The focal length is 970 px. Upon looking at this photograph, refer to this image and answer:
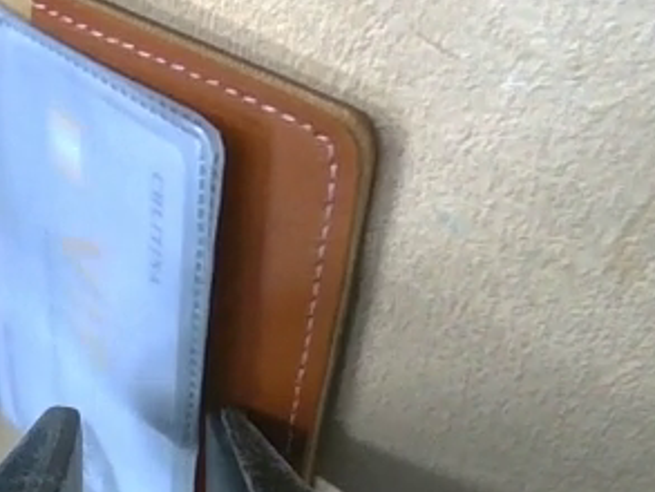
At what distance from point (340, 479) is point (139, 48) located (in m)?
0.07

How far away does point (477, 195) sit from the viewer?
0.362 ft

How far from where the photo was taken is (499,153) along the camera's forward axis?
0.11m

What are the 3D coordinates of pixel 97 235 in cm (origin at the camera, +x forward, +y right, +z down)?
(14.3, -3.5, -0.2)

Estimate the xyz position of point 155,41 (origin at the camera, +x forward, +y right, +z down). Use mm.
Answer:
(127, -23, -26)

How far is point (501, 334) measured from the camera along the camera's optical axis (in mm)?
115

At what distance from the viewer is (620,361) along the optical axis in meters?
0.11

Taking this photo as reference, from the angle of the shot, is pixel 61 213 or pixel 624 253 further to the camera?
pixel 61 213

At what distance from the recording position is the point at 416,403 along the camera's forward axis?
0.422 feet

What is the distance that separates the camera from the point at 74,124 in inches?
5.41

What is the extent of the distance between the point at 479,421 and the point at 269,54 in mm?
52

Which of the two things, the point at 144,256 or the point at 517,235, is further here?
the point at 144,256

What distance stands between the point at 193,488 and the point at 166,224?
0.153ft

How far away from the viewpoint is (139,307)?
0.14 m

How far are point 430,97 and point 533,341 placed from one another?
2.9cm

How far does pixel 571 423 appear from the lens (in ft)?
0.37

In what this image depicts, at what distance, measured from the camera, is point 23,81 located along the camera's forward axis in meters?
0.14

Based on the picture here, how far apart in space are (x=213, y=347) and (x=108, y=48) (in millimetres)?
45

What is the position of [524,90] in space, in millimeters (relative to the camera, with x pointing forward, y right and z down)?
(102, 19, -15)

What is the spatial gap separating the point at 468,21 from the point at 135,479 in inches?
3.86
